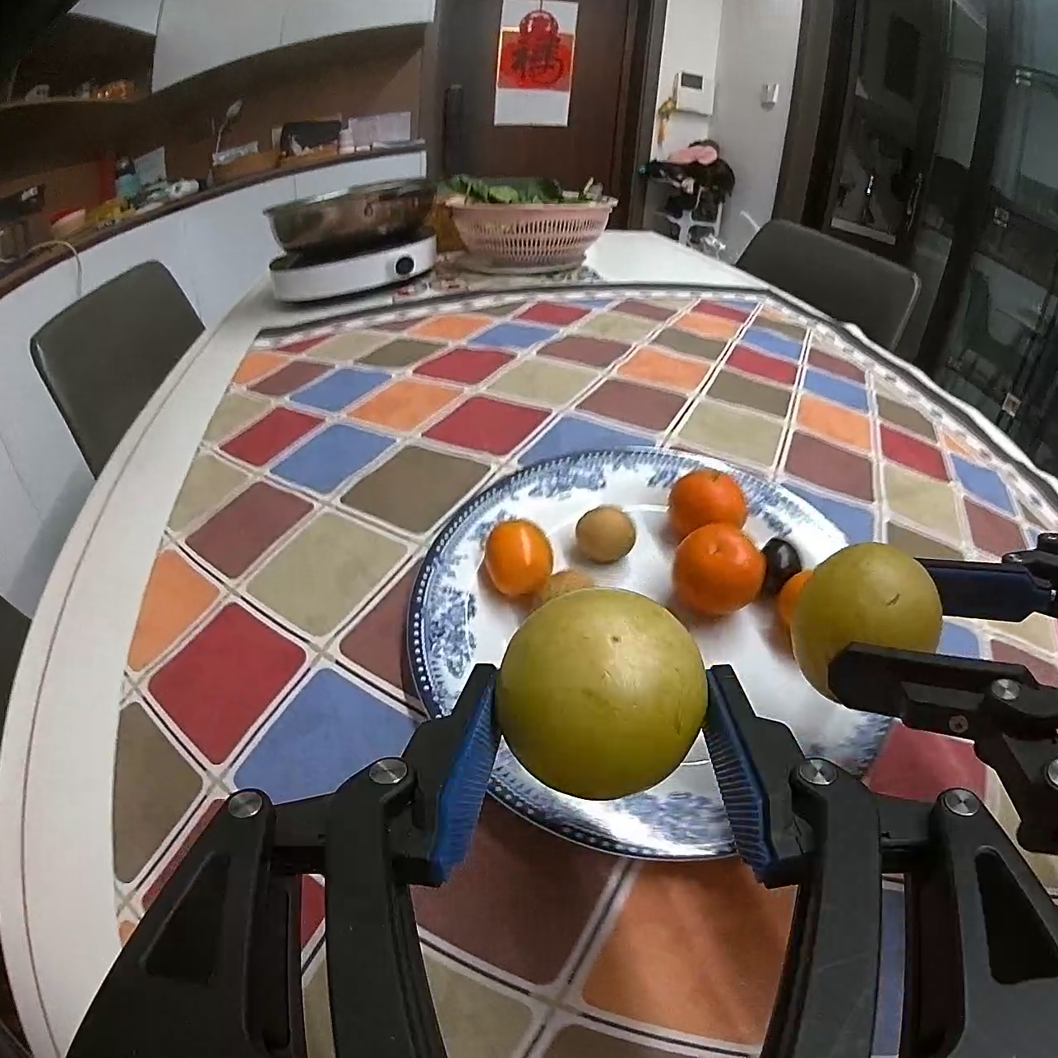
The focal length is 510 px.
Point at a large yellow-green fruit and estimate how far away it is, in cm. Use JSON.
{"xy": [600, 677], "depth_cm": 8.9}
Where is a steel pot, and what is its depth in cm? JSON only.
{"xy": [367, 214], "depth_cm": 47.0}
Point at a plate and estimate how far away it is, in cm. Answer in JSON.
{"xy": [459, 621], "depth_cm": 20.1}
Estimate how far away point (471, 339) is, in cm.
43.8
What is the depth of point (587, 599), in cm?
10.2
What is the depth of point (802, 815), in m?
0.068
